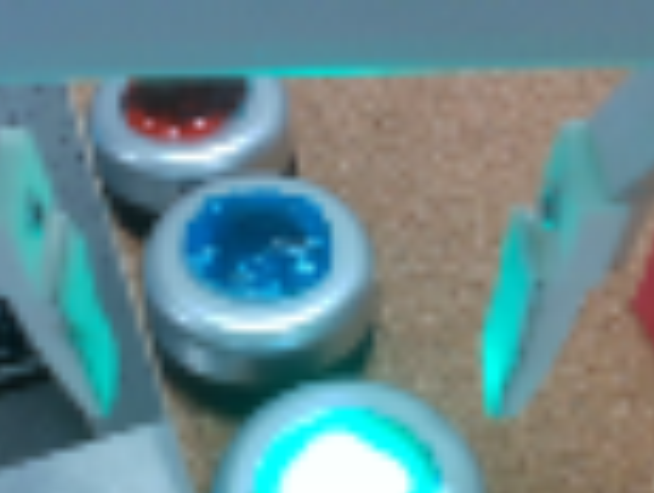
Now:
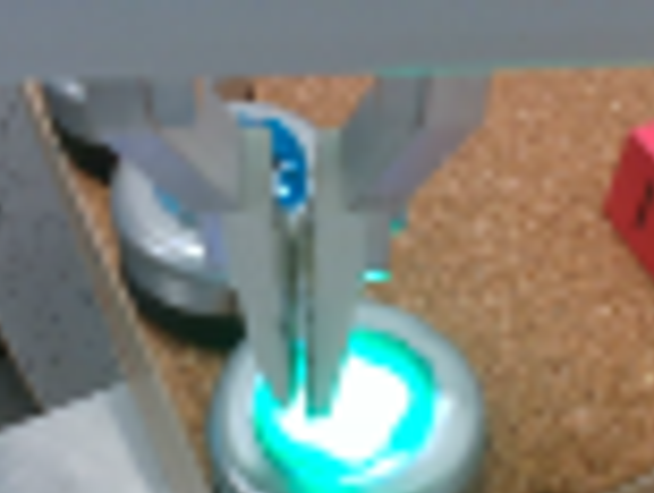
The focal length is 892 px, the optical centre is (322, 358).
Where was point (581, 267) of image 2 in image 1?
[604, 362]
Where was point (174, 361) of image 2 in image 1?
[190, 421]
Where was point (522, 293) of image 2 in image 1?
[541, 384]
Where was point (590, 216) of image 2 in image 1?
[617, 310]
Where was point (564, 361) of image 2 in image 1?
[578, 458]
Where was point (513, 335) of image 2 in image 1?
[529, 427]
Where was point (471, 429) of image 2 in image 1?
out of view
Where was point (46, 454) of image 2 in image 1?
[84, 484]
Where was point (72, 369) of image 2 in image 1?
[122, 396]
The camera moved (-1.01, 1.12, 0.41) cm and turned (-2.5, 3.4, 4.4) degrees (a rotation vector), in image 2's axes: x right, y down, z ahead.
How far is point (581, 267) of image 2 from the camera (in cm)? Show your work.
In image 1: (604, 362)
Lens distortion: small
Without the rotation = (604, 362) rotated by (2.5, -3.4, -4.4) degrees = (545, 304)
Parallax in y = 304 - 267 = 37 px
Pixels from centre = 304 - 358 = -54 px
Depth = (focal length * move down - pixels from centre * move ahead) / parallax = (892 * 1.12 - (-54) * 0.41) / 37 = (999.04 - (-22.14)) / 37 = 1021.18 / 37 = 27.6 cm
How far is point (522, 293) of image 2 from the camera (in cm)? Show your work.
In image 1: (541, 384)
Lens distortion: small
Without the rotation = (541, 384) rotated by (2.5, -3.4, -4.4) degrees = (486, 330)
Parallax in y = 330 - 293 = 37 px
Pixels from centre = 330 - 358 = -28 px
Depth = (focal length * move down - pixels from centre * move ahead) / parallax = (892 * 1.12 - (-28) * 0.41) / 37 = (999.04 - (-11.48)) / 37 = 1010.52 / 37 = 27.3 cm
